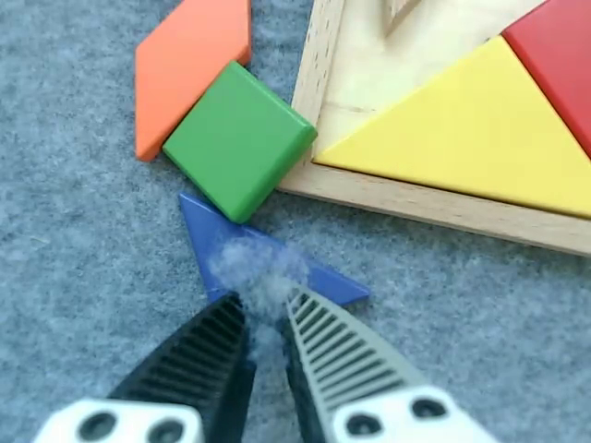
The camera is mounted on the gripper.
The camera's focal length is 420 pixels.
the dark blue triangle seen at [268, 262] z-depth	118 millimetres
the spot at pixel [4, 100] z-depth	136 millimetres
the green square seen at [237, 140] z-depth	120 millimetres
